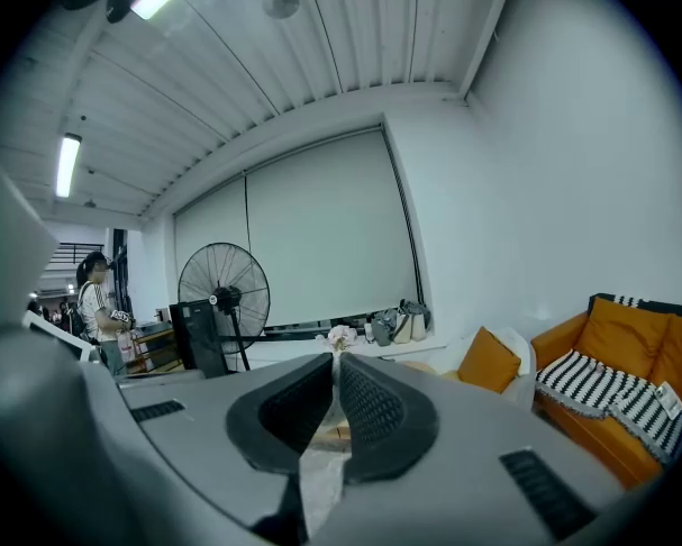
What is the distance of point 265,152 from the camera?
1.658 m

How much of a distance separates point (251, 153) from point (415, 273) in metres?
2.253

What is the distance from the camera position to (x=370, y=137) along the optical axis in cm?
157.4

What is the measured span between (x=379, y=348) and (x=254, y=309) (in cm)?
108.2

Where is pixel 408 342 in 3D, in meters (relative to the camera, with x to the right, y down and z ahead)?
(0.592, 0.606, 1.374)

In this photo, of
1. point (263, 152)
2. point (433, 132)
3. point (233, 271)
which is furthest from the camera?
point (263, 152)

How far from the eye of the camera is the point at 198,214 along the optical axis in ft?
6.760

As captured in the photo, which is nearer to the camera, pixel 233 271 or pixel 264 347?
pixel 233 271

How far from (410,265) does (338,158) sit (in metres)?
1.359

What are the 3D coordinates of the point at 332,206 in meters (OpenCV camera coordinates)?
(-0.092, -0.687, 1.679)

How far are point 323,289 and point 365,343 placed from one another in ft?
2.234

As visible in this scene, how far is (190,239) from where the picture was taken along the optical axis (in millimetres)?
2111

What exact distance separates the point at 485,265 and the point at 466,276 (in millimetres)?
217

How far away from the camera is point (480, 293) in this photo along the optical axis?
1.231 metres

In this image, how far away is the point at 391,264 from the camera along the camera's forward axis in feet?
5.313

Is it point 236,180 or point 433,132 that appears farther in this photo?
point 236,180

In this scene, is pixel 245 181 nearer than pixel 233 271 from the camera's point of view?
No

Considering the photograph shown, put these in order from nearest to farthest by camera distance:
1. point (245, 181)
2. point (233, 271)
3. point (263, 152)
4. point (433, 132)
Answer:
1. point (233, 271)
2. point (433, 132)
3. point (263, 152)
4. point (245, 181)

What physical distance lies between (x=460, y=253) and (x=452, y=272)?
0.177 m

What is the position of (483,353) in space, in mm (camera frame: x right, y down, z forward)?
(908, 508, 833)

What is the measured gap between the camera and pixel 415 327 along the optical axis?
1356mm

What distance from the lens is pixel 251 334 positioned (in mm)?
1112

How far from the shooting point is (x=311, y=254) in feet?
5.693
